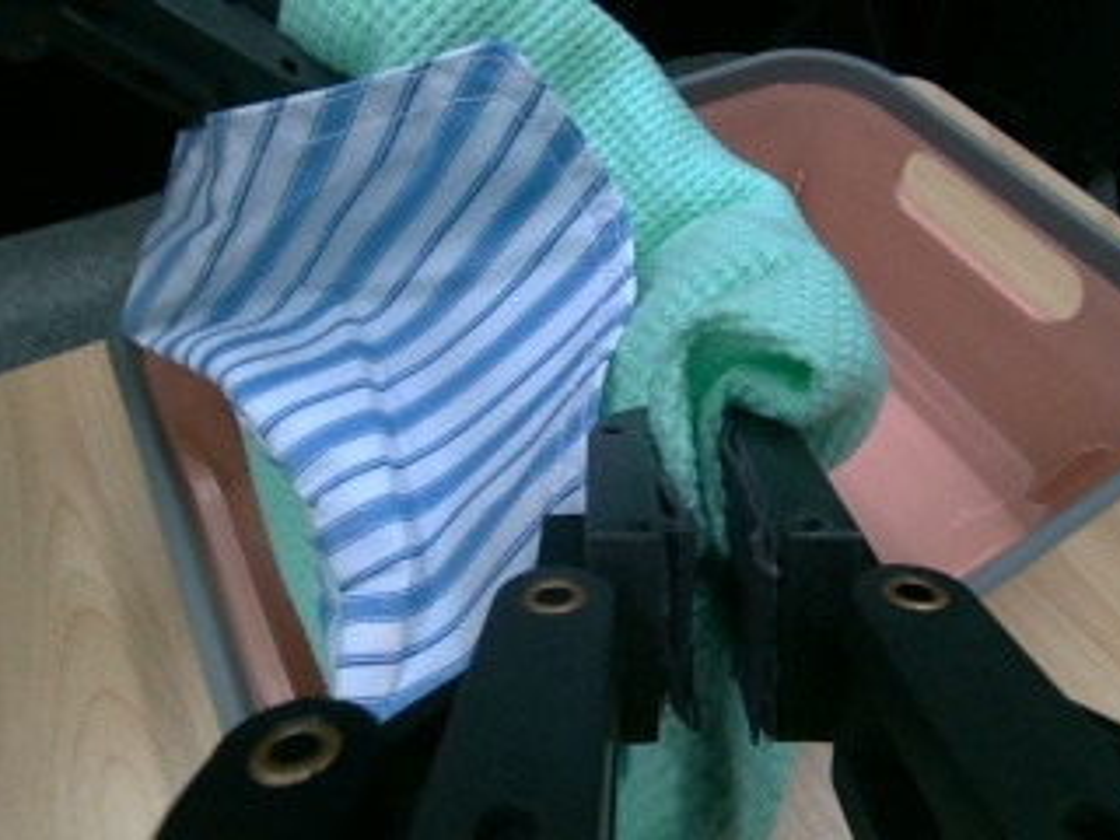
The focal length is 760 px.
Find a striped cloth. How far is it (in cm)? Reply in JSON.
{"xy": [383, 278], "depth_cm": 14.6}
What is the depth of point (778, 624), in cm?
7.4
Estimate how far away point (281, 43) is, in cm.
11.2
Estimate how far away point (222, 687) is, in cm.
16.2
